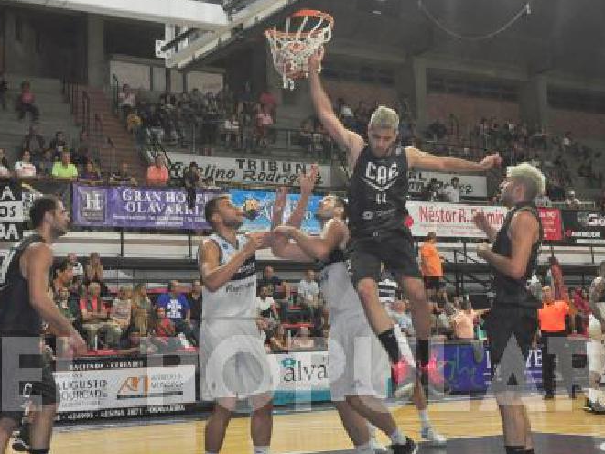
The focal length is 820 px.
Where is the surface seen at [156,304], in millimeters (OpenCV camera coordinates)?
(-2753, 1454, 15364)

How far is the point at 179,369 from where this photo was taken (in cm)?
1330

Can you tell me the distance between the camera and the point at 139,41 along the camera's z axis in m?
27.7

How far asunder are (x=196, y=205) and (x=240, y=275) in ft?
35.9

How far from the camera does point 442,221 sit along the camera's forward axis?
20495 millimetres

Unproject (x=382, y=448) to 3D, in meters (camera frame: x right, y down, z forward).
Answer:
(0.77, 2.13, 7.83)

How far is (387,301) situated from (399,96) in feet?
59.5

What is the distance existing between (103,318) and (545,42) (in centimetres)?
2464

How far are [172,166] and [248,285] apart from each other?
46.4ft

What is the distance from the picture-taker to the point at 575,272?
23.0 m

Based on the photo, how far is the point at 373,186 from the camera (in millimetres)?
6959

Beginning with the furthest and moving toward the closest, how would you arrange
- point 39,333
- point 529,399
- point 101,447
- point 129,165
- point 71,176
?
point 129,165
point 71,176
point 529,399
point 101,447
point 39,333

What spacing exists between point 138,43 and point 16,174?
12835 millimetres

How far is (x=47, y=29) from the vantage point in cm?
2693

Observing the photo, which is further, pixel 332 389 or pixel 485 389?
pixel 485 389

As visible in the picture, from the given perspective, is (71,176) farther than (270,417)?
Yes

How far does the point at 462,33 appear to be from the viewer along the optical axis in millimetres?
30785

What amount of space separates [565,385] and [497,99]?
66.5ft

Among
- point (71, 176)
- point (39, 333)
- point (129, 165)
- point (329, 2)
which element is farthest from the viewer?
point (329, 2)

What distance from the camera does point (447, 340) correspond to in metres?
16.0

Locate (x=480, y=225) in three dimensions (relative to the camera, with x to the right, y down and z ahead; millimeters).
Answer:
(1411, -11, 6445)

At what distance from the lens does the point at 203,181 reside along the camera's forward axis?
19.1 metres

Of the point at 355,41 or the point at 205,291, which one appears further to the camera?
the point at 355,41
